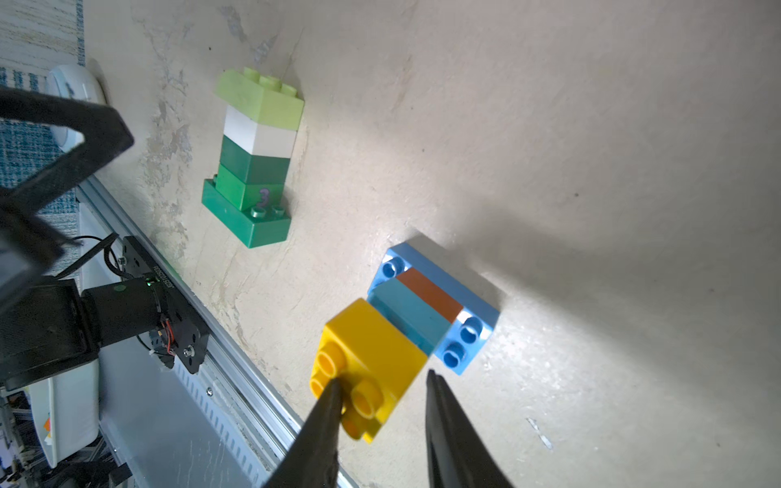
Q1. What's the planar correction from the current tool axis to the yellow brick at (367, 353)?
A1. 0.6 centimetres to the left, 2.1 centimetres up

